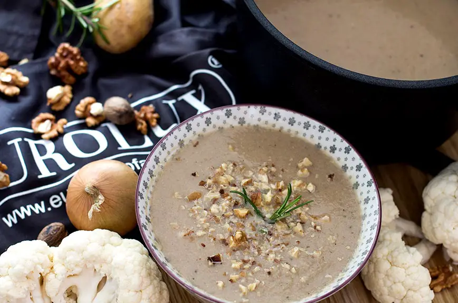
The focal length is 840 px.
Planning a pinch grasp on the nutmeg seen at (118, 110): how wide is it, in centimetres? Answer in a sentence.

I'd say 2.1cm.

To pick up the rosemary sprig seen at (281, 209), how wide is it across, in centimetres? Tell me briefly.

Something like 2.8cm.

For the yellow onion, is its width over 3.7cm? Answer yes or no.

yes

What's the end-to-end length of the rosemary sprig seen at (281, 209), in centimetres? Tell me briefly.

Around 5.8cm long.

